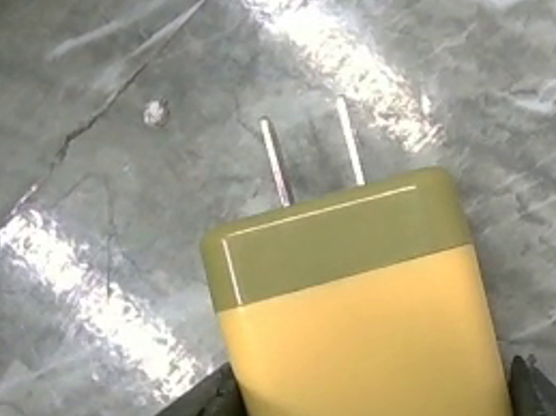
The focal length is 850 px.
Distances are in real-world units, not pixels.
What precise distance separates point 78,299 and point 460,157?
0.075m

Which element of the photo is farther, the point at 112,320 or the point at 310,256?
the point at 112,320

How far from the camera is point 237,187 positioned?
0.158m

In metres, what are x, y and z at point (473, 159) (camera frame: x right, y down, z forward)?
(0.035, -0.009, 0.150)

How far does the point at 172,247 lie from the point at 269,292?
3.5cm

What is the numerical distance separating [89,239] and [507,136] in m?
0.079

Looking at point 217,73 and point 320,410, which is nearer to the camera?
point 320,410

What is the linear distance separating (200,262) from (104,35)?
4.6 centimetres

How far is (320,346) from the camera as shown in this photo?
12.8 cm

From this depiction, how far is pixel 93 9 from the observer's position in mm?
167

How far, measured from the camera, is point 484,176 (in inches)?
5.88

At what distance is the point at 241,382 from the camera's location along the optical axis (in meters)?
0.132

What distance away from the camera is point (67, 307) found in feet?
0.534

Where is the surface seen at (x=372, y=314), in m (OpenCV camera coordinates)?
(0.014, 0.016, 0.127)

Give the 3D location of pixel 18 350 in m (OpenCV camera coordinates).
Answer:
(-0.048, 0.027, 0.164)

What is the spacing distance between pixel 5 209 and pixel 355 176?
66 millimetres

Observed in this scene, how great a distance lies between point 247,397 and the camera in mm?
132

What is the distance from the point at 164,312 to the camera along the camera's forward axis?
0.522 ft

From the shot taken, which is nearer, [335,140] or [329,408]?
[329,408]

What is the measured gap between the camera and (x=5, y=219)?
16.7 centimetres
